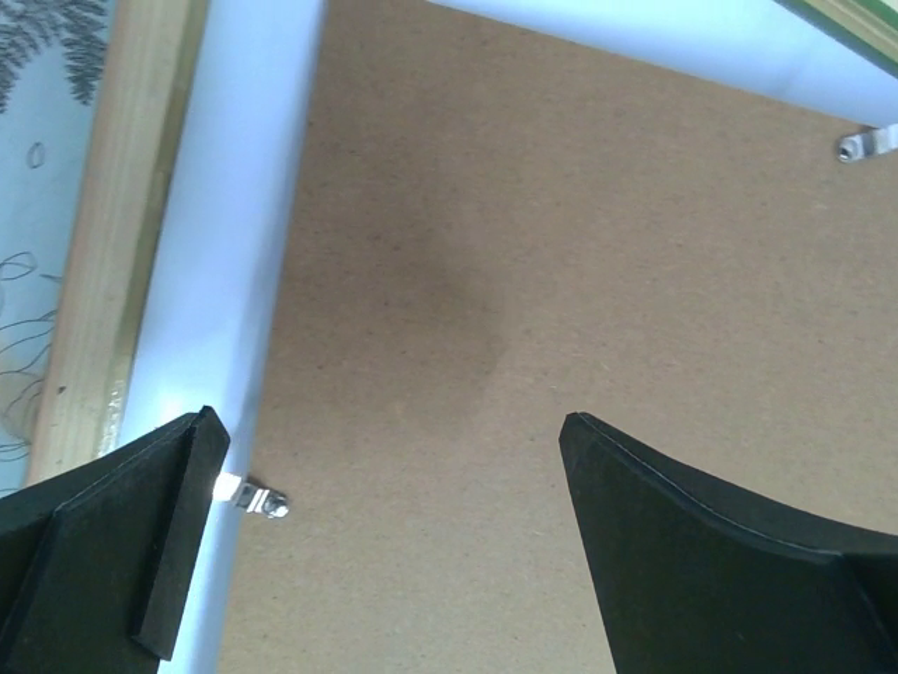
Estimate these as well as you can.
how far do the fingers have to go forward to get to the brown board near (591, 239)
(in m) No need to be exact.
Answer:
0.07
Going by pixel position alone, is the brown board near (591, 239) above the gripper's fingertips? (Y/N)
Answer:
Y
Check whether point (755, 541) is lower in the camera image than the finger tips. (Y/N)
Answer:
Y
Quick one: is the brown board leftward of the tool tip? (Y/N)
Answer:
N
